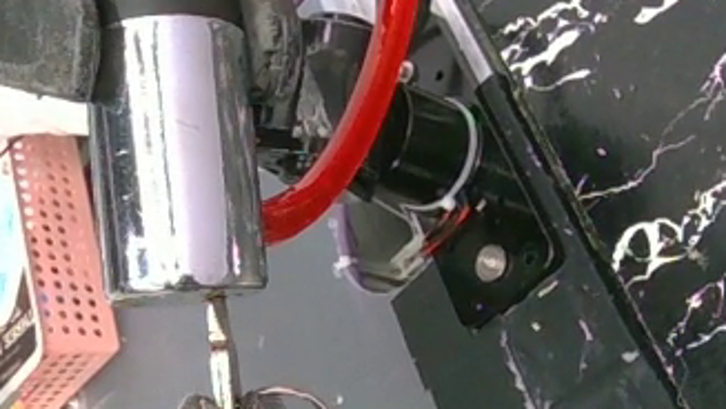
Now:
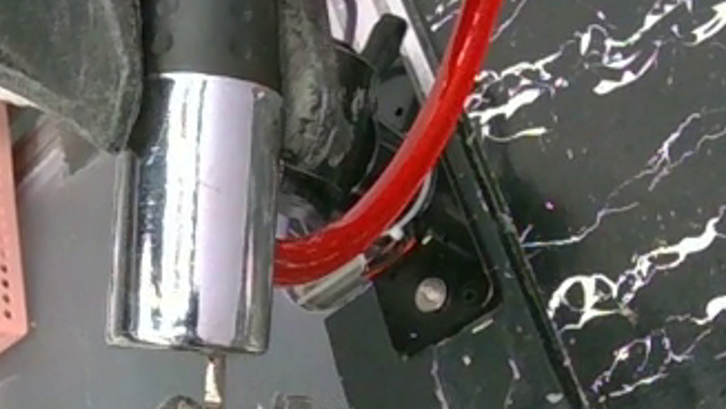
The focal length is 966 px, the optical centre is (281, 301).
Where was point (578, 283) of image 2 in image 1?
[641, 230]
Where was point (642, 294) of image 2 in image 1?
[709, 234]
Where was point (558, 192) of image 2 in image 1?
[609, 135]
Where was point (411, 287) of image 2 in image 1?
[471, 257]
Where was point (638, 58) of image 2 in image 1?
out of view
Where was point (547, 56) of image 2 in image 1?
out of view
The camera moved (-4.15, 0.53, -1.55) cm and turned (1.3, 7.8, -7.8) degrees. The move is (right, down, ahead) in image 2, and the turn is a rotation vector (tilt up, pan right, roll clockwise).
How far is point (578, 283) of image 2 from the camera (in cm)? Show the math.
In image 1: (641, 230)
Lens distortion: small
Corrected for the turn = (641, 230) rotated by (-1.3, -7.8, 7.8) degrees = (502, 293)
Shift in x = 502 − 578 = -76 px
Pixels from centre = 502 − 281 = 221 px
Depth = (focal length × move right − pixels from centre × move ahead) / shift = (966 × (-4.15) − 221 × (-1.55)) / (-76) = (-4008.9 − (-342.55)) / (-76) = -3666.35 / (-76) = 48.2 cm
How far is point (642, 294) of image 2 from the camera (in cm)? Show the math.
In image 1: (709, 234)
Lens distortion: small
Corrected for the turn = (709, 234) rotated by (-1.3, -7.8, 7.8) degrees = (563, 306)
Shift in x = 563 − 642 = -79 px
Pixels from centre = 563 − 281 = 282 px
Depth = (focal length × move right − pixels from centre × move ahead) / shift = (966 × (-4.15) − 282 × (-1.55)) / (-79) = (-4008.9 − (-437.1)) / (-79) = -3571.8 / (-79) = 45.2 cm
